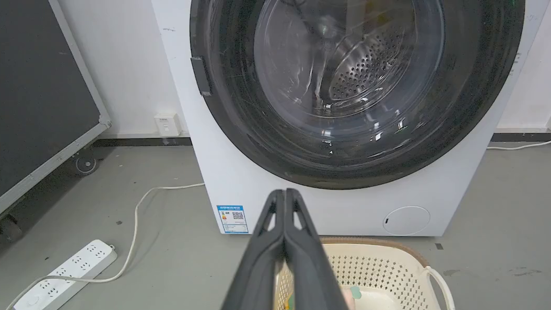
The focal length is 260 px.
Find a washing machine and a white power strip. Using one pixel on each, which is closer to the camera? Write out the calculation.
Washing machine: at (343, 93), depth ~ 48.2 cm
White power strip: at (53, 291), depth ~ 60.7 cm
Compare the depths: 48.2 < 60.7
Answer: washing machine
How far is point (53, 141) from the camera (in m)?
0.84
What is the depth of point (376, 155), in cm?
47.5
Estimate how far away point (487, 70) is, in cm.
36.9
